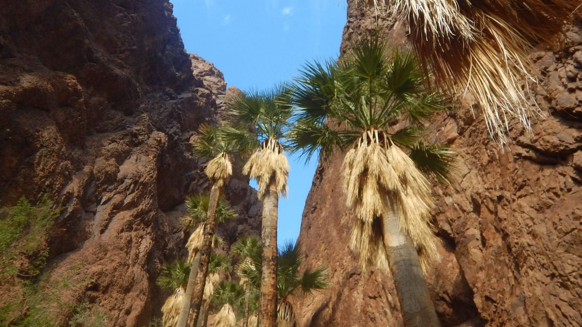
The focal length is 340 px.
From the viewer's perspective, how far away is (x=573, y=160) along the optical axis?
653cm

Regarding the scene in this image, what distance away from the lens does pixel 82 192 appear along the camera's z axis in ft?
58.8

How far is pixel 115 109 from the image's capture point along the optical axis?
23.5 metres

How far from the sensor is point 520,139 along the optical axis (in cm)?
800

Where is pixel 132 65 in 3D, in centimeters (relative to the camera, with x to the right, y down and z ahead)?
(-1257, -781, 2669)

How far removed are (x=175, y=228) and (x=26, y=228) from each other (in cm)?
1751

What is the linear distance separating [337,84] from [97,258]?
16.2 meters

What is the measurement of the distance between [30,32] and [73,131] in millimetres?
5803

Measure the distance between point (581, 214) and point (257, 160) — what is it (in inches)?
326

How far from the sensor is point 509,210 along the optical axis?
321 inches

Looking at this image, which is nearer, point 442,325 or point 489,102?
point 489,102

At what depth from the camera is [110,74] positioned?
890 inches

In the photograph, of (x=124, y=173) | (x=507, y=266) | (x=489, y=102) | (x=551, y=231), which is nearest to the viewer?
(x=489, y=102)

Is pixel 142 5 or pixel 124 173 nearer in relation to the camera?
pixel 124 173

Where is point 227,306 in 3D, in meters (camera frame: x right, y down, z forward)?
(-3.35, 7.61, 17.86)

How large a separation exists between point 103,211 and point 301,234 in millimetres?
12774

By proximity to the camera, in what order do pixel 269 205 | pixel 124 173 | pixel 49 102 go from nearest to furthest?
pixel 269 205, pixel 49 102, pixel 124 173

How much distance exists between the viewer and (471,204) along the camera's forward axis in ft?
35.0

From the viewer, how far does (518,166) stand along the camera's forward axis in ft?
26.4

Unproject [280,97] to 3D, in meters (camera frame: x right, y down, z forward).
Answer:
(-0.32, -1.92, 9.80)

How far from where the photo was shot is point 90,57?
71.8 ft

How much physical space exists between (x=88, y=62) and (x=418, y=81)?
2200 centimetres
